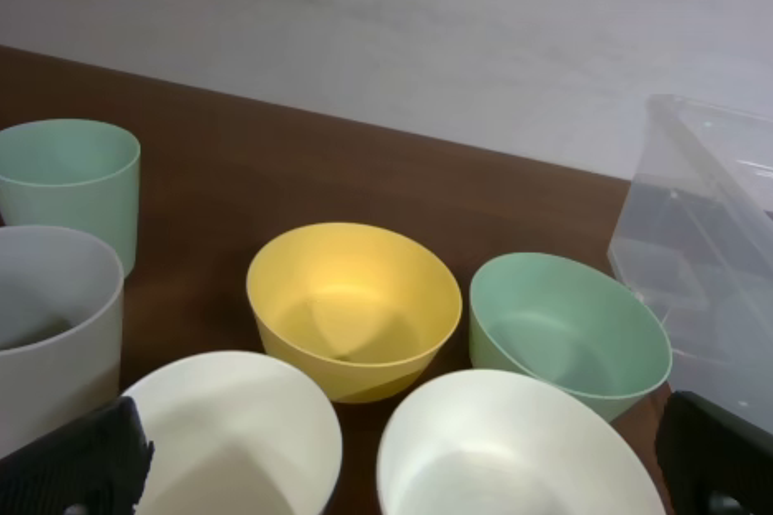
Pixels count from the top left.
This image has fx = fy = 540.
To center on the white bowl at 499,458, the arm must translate right.
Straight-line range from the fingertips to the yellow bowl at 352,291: 266 mm.
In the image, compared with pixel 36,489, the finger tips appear higher.
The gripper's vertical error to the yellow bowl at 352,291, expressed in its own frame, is 120 mm down.
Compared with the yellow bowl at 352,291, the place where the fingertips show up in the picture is lower.
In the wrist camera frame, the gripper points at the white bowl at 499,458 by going down.
